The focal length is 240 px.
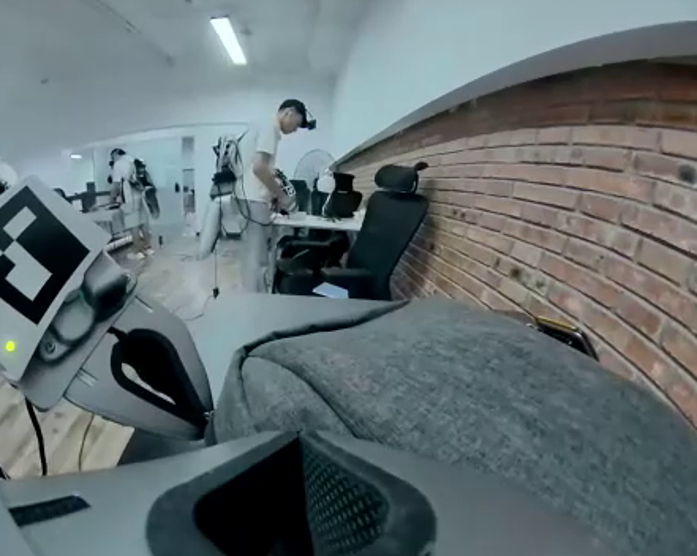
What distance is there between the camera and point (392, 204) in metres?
1.249

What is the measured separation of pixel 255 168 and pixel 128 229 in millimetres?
3090

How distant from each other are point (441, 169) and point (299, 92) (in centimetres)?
339.2

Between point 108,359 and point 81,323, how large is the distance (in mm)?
29

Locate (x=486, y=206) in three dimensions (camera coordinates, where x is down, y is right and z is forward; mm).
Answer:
(-266, 500, 837)

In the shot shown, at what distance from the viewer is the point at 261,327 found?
13.88 inches

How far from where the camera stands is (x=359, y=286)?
1061 mm

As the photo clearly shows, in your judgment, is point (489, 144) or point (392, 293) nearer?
point (489, 144)

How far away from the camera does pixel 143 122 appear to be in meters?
2.783

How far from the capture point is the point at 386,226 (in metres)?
1.245

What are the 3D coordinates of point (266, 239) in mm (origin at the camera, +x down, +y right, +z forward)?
(-276, -551, 1563)

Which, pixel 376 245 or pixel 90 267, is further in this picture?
pixel 376 245

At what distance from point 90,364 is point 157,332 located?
0.167 feet

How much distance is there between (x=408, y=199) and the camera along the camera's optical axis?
1.162m

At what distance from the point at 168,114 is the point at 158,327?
15.592 feet

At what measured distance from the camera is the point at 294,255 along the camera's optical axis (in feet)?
5.306

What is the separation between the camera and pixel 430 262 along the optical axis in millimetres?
1161

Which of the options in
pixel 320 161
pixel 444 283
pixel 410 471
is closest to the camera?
pixel 410 471

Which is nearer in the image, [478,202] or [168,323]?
[168,323]

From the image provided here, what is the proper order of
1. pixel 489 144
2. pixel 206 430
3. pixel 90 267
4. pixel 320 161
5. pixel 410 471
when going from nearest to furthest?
pixel 410 471 < pixel 90 267 < pixel 206 430 < pixel 489 144 < pixel 320 161

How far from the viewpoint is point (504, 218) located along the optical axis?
2.463 feet

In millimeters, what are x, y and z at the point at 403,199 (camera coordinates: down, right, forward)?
(-387, 278, 1191)

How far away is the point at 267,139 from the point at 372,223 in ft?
2.767
